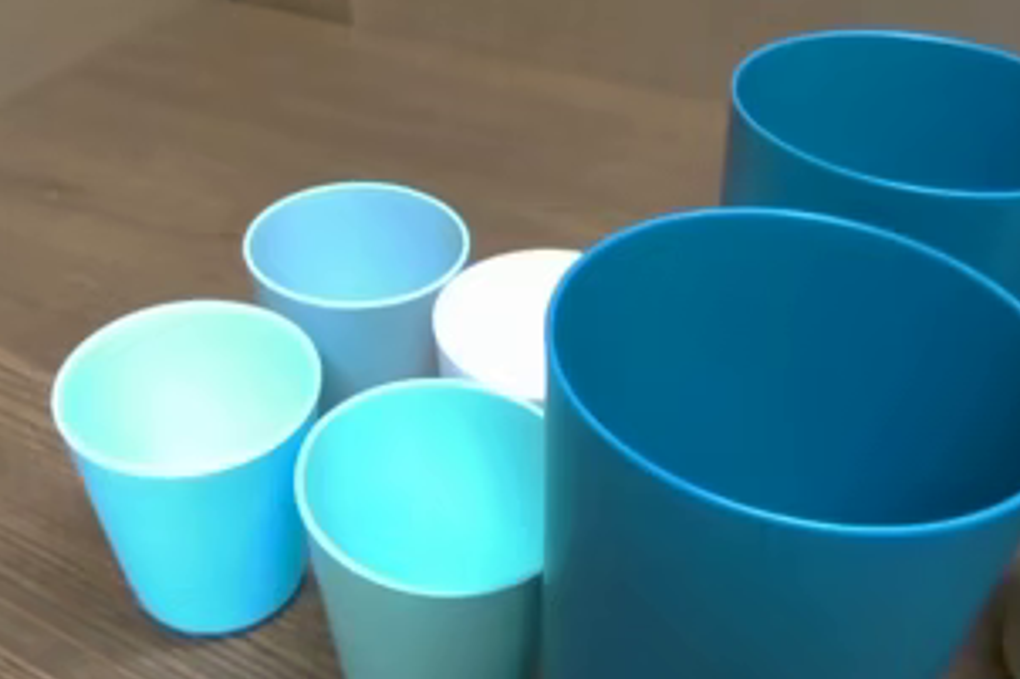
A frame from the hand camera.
Operator: Quick one: tapping the light blue cup @ 187,383 to move it nearer the dark blue cup @ 923,136. right or left side, as seen in the image?
Robot: left
Operator: Starting at the pale blue cup @ 352,244 in the picture, which horizontal direction leads away from the dark blue cup @ 923,136, left or right?
Robot: left
Operator: In the camera's image, would moving the light blue cup @ 187,383 straight to the right head it toward the pale blue cup @ 352,244?
Robot: yes
